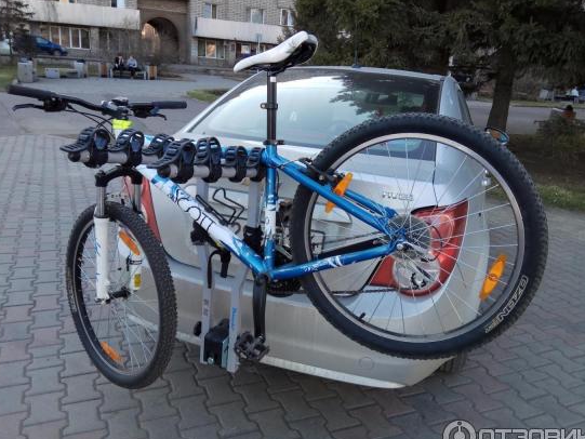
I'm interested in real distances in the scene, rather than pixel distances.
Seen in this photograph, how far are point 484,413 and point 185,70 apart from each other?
140 ft

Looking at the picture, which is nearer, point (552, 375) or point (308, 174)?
point (308, 174)

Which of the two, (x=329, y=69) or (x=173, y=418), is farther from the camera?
(x=329, y=69)

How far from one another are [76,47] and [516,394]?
5304cm

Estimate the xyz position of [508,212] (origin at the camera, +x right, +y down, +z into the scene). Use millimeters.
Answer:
(782, -25, 1991)

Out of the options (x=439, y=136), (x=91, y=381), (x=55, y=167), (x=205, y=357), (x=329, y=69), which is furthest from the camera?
(x=55, y=167)

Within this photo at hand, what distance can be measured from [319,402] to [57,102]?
194 cm

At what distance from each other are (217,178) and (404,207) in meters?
0.78

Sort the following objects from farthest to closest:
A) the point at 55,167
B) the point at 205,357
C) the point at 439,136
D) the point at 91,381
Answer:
the point at 55,167 → the point at 91,381 → the point at 205,357 → the point at 439,136

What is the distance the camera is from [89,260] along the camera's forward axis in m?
2.70

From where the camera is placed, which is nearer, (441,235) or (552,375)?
(441,235)

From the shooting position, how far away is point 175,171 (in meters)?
2.08

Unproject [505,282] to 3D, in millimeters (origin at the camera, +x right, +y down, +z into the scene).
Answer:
(775, 230, 2001)

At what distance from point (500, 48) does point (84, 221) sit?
8.48 m

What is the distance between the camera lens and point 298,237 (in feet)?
7.16

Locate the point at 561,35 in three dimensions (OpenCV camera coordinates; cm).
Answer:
(408, -279, 837)

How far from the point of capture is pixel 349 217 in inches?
89.5

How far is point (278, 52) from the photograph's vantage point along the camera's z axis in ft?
6.95

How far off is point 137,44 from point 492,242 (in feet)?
116

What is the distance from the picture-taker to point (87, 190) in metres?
6.95

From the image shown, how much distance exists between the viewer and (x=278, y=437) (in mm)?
2538

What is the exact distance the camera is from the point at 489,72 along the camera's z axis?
37.5 ft

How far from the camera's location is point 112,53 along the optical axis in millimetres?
33918
